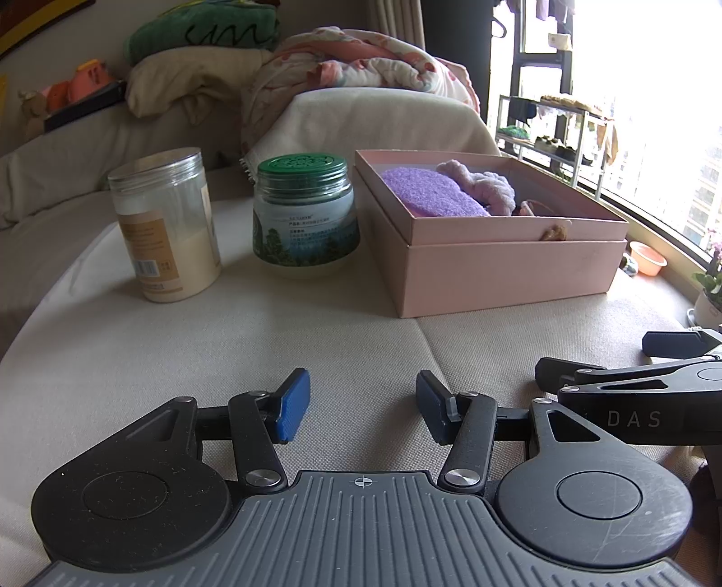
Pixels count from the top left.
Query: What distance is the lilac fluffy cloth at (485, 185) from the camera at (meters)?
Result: 0.278 m
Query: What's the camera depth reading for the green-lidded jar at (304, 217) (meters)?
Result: 0.218 m
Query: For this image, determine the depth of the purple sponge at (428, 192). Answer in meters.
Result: 0.237 m
